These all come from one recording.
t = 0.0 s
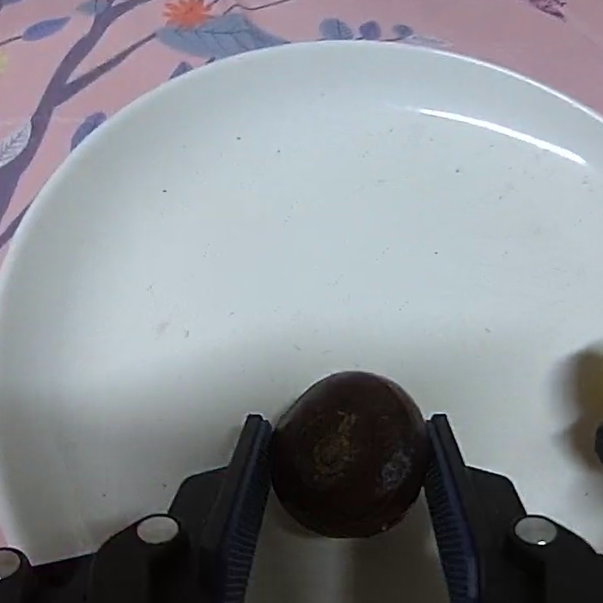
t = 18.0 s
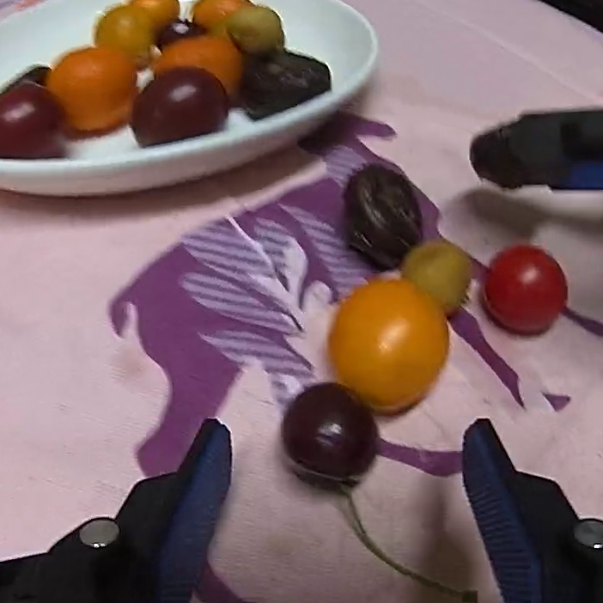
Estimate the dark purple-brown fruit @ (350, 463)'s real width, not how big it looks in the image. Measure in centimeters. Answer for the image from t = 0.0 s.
Roughly 3.8cm
